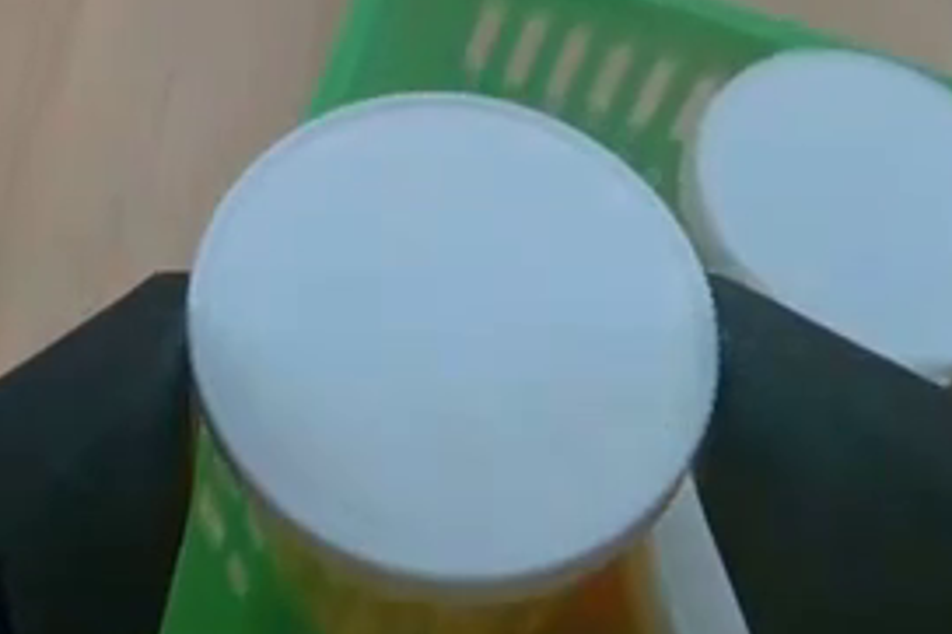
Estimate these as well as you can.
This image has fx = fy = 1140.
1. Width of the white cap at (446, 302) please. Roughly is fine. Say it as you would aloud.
four centimetres
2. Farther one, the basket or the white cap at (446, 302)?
the basket
